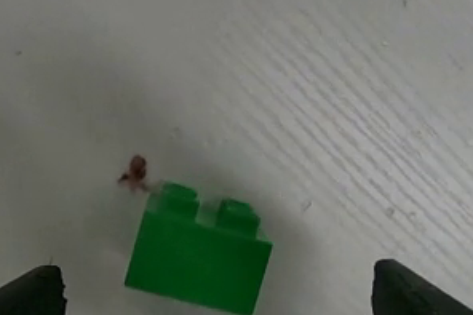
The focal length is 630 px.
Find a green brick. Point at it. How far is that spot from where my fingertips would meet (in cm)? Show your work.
Where the fingertips would meet: pixel (217, 276), depth: about 14.9 cm
Green brick: pixel (198, 253), depth: about 14.9 cm
Forward = object depth - fingertip depth = 14.9 - 14.9 = 0.0 cm
Right of the fingertips: about -0.4 cm
Down from the fingertips: about -0.5 cm
Total distance = sqrt(forward^2 + right^2 + down^2) = sqrt(0.0^2 + (-0.4)^2 + (-0.5)^2) = 0.6 cm
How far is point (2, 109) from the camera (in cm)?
16.9
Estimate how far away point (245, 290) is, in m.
0.151
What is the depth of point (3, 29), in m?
0.167
